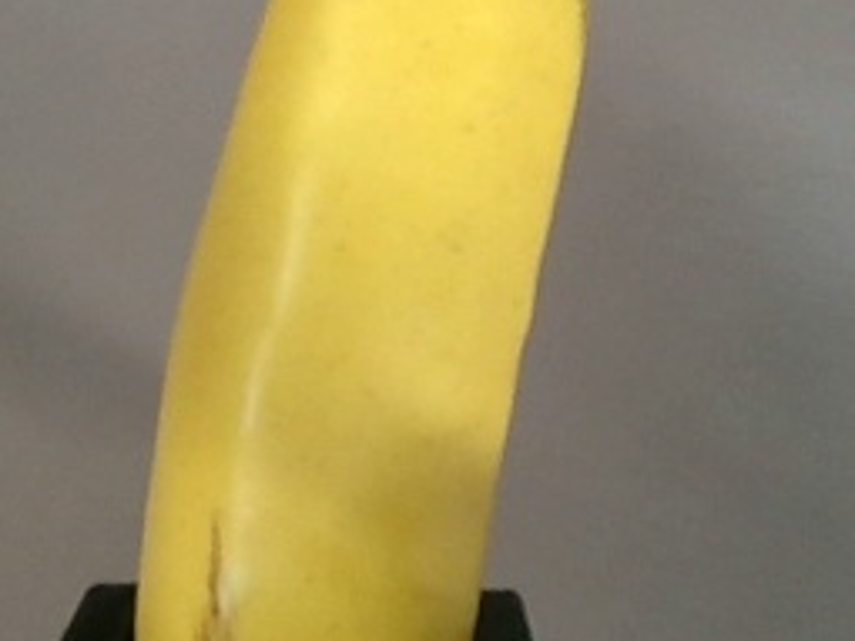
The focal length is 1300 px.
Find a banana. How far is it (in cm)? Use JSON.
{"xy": [367, 256], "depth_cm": 13.0}
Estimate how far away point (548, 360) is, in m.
0.383
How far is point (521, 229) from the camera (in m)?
0.135
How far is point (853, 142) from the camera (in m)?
0.369
